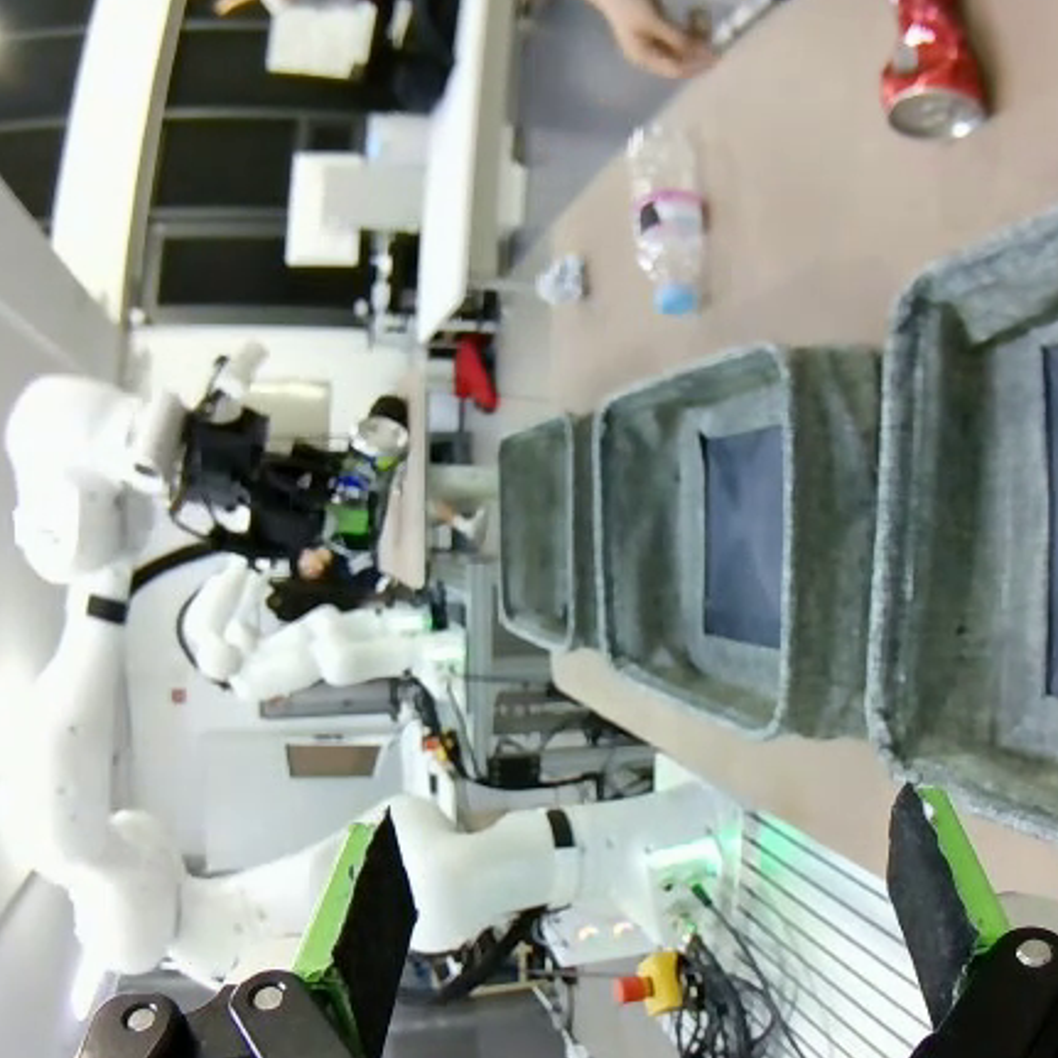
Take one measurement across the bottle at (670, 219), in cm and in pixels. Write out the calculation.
Actual span ≈ 5.6 cm
Edge pixels: (633, 223), (702, 217)
Span in the image = √((702 − 633)² + (223 − 217)²) = 69 px
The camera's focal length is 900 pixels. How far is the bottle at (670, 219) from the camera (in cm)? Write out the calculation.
Depth = focal length × actual span / span in the image = 900 × 5.6 / 69 = 73.0 cm
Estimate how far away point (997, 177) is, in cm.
38.9
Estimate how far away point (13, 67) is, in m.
4.173
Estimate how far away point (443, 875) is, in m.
0.867
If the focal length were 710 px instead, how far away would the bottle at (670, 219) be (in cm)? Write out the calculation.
Depth = focal length × actual span / span in the image = 710 × 5.6 / 69 = 57.6 cm
